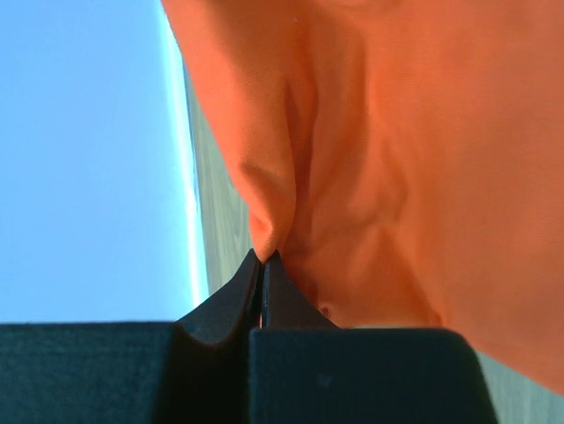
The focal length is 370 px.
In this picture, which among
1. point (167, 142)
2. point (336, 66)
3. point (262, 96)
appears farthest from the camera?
point (167, 142)

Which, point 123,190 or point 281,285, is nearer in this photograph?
point 281,285

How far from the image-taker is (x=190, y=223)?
0.407 metres

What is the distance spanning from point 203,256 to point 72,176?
0.145 metres

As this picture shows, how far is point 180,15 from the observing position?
130 mm

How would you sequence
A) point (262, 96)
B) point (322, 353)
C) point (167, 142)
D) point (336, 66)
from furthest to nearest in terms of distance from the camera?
point (167, 142)
point (336, 66)
point (262, 96)
point (322, 353)

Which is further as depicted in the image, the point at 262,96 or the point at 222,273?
the point at 222,273

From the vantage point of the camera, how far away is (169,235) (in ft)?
1.328

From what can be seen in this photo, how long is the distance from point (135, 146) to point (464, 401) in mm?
389

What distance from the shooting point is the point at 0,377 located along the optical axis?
3.1 cm

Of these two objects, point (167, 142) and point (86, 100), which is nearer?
point (86, 100)

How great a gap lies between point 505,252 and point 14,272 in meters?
0.363

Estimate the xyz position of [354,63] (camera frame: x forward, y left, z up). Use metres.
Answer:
(0.156, -0.030, 0.063)

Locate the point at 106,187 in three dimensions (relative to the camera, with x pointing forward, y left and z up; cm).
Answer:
(35.9, 17.1, 2.4)

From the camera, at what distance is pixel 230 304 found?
0.291ft

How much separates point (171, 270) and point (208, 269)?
0.188ft

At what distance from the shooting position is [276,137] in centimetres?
13.3

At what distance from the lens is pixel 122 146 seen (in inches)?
14.40

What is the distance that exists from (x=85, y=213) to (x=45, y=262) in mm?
54

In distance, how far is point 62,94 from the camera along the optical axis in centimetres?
32.8

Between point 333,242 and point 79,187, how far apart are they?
282mm

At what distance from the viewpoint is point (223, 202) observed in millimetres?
338

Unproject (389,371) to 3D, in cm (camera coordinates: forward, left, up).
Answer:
(3.1, -0.9, -1.3)
